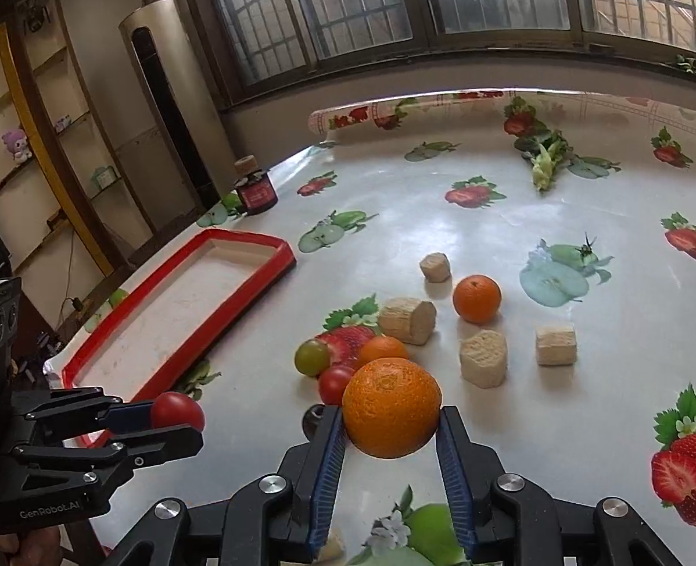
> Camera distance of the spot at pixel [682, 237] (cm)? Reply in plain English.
The spot at pixel [682, 237] lies at roughly 24.7 cm from the camera.
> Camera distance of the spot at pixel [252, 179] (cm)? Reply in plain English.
The spot at pixel [252, 179] lies at roughly 54.3 cm from the camera.
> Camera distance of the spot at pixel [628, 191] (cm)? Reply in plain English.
The spot at pixel [628, 191] lies at roughly 33.1 cm from the camera.
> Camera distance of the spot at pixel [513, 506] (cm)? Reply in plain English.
The spot at pixel [513, 506] lies at roughly 5.8 cm from the camera.
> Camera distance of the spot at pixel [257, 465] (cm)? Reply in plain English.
The spot at pixel [257, 465] lies at roughly 21.6 cm from the camera.
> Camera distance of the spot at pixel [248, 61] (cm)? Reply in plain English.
The spot at pixel [248, 61] lies at roughly 196.0 cm from the camera.
